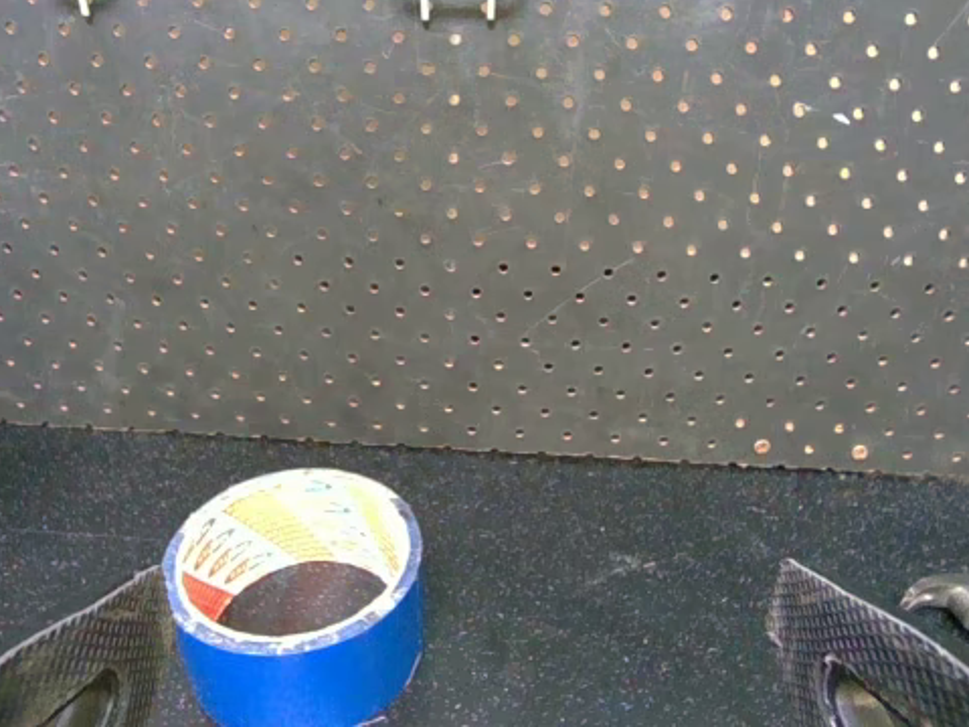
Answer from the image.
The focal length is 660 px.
**Question:** From the wrist camera, does the tape roll show up left or right of the gripper?
**Answer:** Left.

**Question:** gripper pushed 0.051 meters where it points... still short of the tape roll? Reply YES or NO.
**Answer:** YES.

